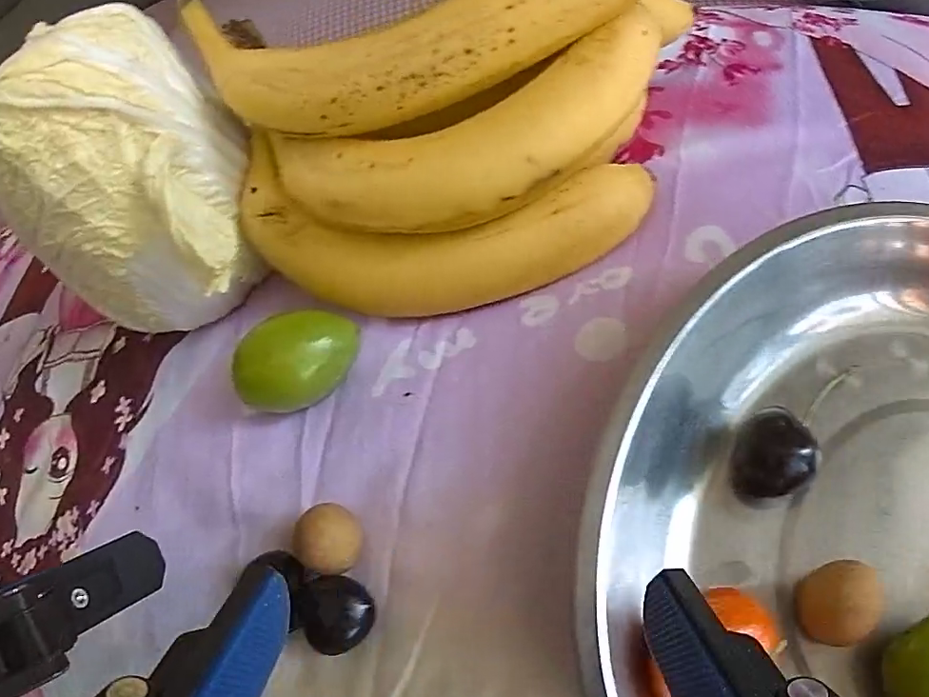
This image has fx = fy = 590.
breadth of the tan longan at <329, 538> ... 2.5 cm
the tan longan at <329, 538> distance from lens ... 19.5 cm
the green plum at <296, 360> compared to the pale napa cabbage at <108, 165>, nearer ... the pale napa cabbage
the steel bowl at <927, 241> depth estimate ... 14.8 cm
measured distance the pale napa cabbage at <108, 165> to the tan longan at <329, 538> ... 15.5 cm
